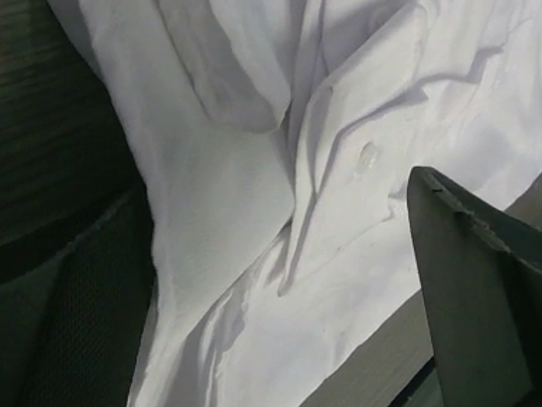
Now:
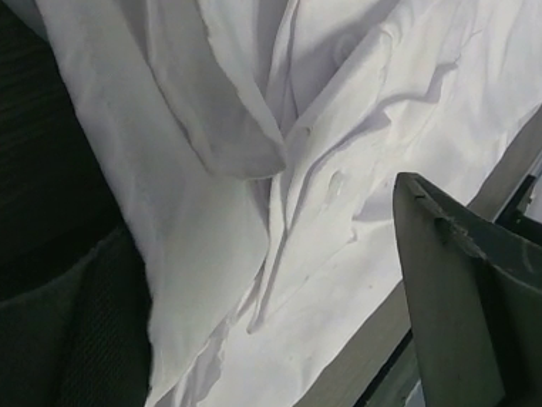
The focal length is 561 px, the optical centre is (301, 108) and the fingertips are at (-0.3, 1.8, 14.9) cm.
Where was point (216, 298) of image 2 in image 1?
[234, 243]
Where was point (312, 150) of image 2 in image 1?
[340, 115]
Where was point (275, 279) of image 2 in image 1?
[303, 244]
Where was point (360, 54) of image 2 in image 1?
[392, 25]
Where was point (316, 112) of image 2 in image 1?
[341, 75]
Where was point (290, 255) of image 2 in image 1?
[320, 221]
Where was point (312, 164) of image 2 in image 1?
[340, 129]
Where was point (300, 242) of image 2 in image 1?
[330, 209]
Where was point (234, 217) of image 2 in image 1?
[251, 168]
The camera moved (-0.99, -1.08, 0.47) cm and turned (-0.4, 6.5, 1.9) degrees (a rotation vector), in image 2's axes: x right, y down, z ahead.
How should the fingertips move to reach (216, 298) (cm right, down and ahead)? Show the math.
In image 1: (234, 243)
Lens distortion: small
With the camera's turn undone = (234, 243) rotated by (0.4, -6.5, -1.9) degrees = (173, 245)
Shift in y = 245 - 298 = -53 px
Pixels from centre = 245 - 108 = 137 px
Depth = (focal length * move down - pixels from centre * move ahead) / shift = (561 * (-1.08) - 137 * 0.47) / (-53) = (-605.88 - 64.39) / (-53) = -670.27 / (-53) = 12.6 cm
Right of the camera = (x - centre x) * depth / focal length = (216 - 301) * 12.6 / 561 = -1.9 cm
Down from the camera = (y - centre y) * depth / focal length = (298 - 108) * 12.6 / 561 = 4.3 cm
From the fingertips = (right, down, depth) - fingertips = (-1.9, 4.3, 12.6) - (-0.3, 1.8, 14.9) = (-1.6, 2.5, -2.3) cm
If I closed now, would that point be between the fingertips? maybe
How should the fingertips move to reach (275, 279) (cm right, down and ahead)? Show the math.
In image 1: (303, 244)
Lens distortion: small
With the camera's turn undone = (303, 244) rotated by (0.4, -6.5, -1.9) degrees = (244, 242)
Shift in y = 242 - 279 = -37 px
Pixels from centre = 242 - 108 = 134 px
Depth = (focal length * move down - pixels from centre * move ahead) / shift = (561 * (-1.08) - 134 * 0.47) / (-37) = (-605.88 - 62.98) / (-37) = -668.86 / (-37) = 18.1 cm
Right of the camera = (x - centre x) * depth / focal length = (275 - 301) * 18.1 / 561 = -0.8 cm
Down from the camera = (y - centre y) * depth / focal length = (279 - 108) * 18.1 / 561 = 5.5 cm
From the fingertips = (right, down, depth) - fingertips = (-0.8, 5.5, 18.1) - (-0.3, 1.8, 14.9) = (-0.5, 3.7, 3.2) cm
If I closed now, would that point be between the fingertips? no
